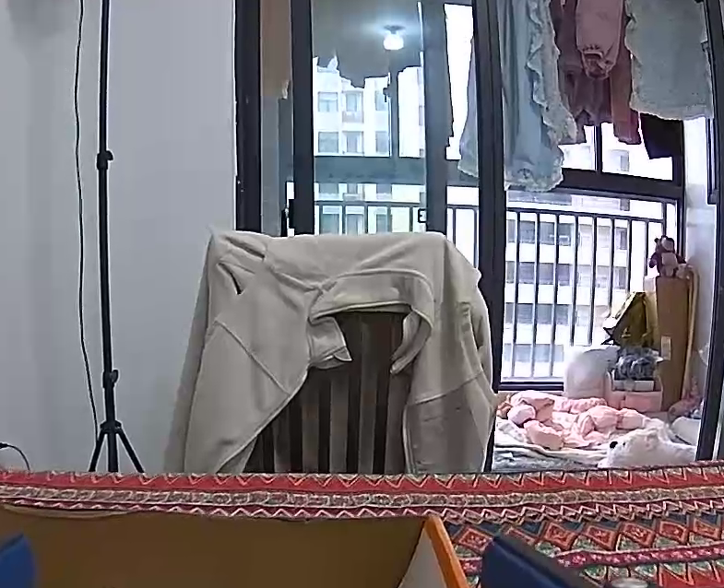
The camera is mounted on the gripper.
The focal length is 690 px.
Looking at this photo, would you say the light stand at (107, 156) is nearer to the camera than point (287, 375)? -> no
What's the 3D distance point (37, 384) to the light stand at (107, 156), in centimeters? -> about 68 cm
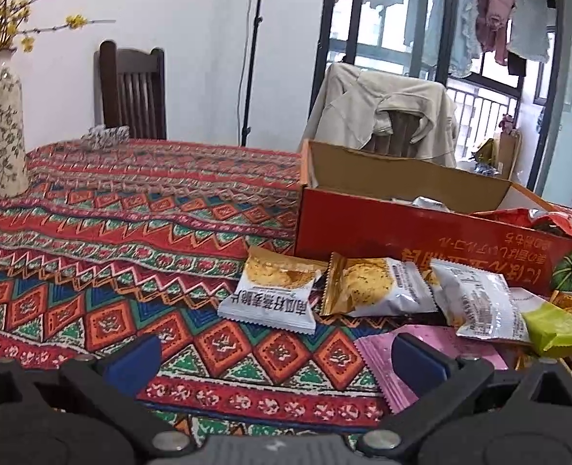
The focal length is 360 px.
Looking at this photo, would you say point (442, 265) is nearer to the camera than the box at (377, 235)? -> yes
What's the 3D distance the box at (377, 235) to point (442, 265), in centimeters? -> about 6 cm
